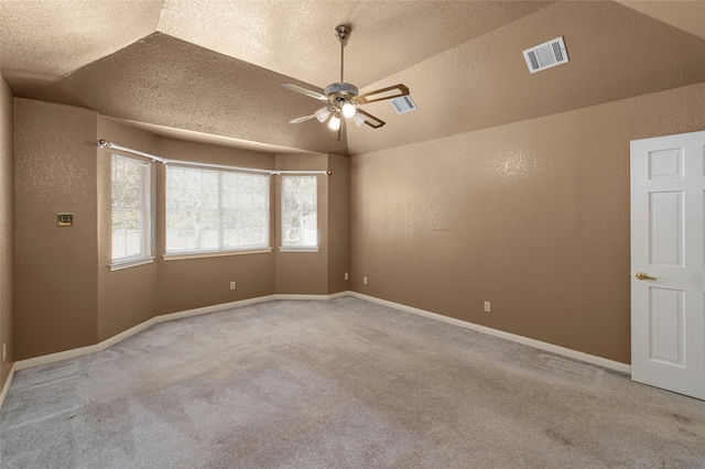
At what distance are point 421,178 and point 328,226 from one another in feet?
5.89

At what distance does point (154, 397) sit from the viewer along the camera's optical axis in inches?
102

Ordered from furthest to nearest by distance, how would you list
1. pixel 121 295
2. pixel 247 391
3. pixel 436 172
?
pixel 436 172
pixel 121 295
pixel 247 391

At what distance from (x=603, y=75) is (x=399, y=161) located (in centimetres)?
270

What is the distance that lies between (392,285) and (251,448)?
354 centimetres

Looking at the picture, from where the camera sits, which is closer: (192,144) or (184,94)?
(184,94)

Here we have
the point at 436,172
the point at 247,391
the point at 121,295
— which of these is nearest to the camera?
the point at 247,391

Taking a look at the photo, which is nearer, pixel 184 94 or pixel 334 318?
pixel 184 94

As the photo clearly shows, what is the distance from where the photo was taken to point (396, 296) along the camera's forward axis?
207 inches

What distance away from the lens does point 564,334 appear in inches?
135

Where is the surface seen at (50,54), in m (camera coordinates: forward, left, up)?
(2.59, 2.40, 1.43)

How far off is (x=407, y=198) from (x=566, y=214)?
2.18m

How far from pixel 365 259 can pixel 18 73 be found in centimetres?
462

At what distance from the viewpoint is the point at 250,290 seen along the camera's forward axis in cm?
541

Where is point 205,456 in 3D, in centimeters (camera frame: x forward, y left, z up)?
(195, 88, -132)

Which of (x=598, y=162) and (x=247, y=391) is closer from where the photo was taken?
(x=247, y=391)

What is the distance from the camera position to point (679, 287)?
2689 mm

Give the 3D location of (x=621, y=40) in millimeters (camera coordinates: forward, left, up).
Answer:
(2590, -2137, 1542)

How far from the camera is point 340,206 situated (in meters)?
5.85

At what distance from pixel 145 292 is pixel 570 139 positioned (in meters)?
5.31

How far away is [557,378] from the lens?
9.61 feet

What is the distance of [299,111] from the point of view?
4332 mm

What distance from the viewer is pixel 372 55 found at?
319 centimetres
